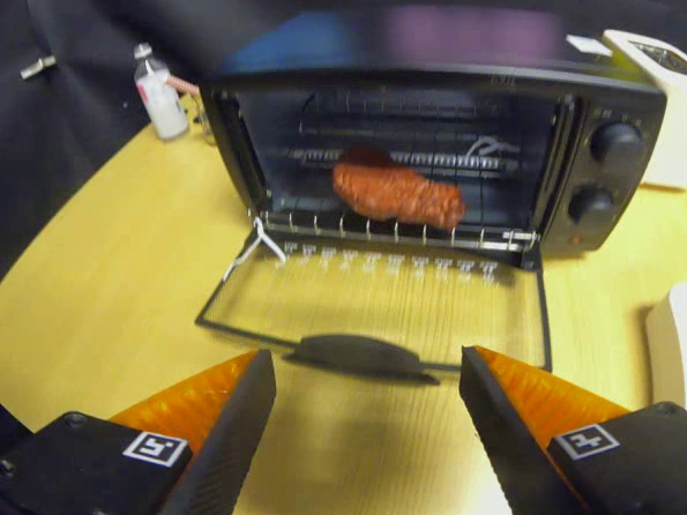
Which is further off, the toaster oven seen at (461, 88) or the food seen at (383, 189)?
the food

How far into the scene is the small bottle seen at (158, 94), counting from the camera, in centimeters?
about 53.5 cm

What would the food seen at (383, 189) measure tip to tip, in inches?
about 4.4 in

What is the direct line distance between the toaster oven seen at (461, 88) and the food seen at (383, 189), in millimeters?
about 113 mm

